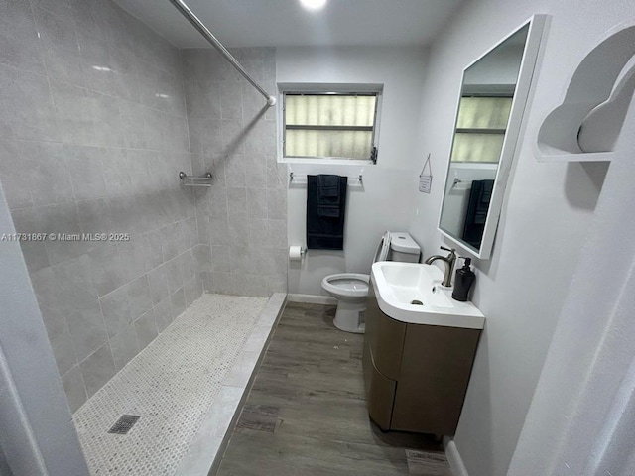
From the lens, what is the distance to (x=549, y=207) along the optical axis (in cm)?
77

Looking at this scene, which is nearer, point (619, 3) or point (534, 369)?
point (619, 3)

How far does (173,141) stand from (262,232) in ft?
3.55

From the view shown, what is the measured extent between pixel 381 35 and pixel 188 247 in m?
2.38

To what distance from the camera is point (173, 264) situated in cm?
215

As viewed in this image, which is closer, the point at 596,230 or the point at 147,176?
the point at 596,230

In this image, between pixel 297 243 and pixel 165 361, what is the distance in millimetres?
1405

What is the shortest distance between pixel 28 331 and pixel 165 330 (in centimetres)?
198

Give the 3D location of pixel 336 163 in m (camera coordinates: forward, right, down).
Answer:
(2.21, 0.18, -0.68)

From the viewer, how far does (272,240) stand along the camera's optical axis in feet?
8.02

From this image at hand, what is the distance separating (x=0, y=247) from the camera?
338 millimetres

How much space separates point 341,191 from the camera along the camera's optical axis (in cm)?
220

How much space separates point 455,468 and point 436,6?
249cm

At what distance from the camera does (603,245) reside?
30cm

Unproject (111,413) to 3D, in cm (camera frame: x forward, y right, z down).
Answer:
(140, -118, 101)

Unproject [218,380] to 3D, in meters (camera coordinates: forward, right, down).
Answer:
(1.63, -0.66, 0.95)

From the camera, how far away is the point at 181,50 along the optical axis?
2.06 m

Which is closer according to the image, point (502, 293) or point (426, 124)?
point (502, 293)

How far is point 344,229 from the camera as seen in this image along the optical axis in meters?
2.35

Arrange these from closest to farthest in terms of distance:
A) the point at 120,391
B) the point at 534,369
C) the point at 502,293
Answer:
1. the point at 534,369
2. the point at 502,293
3. the point at 120,391

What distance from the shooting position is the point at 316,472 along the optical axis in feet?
3.90

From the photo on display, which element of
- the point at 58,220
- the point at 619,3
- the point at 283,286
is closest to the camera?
the point at 619,3

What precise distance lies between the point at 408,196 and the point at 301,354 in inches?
63.7
